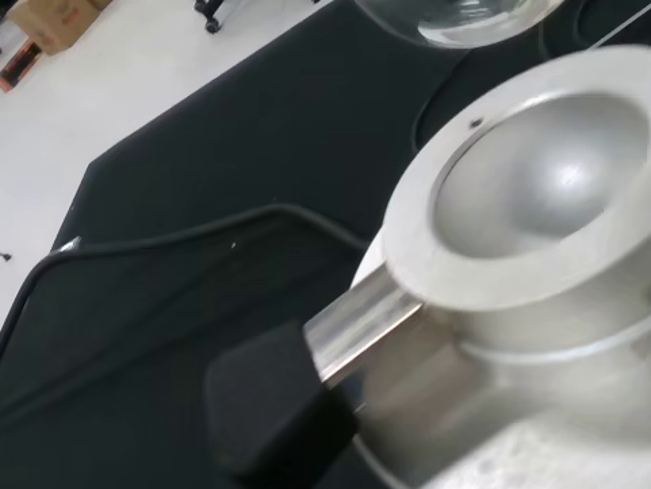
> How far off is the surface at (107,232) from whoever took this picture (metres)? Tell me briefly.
The camera sees the surface at (107,232) at a depth of 0.640 m.
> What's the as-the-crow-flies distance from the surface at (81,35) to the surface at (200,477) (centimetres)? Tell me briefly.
distance from the surface at (81,35) to the surface at (200,477) is roughly 516.5 cm
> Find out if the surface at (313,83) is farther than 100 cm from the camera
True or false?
false
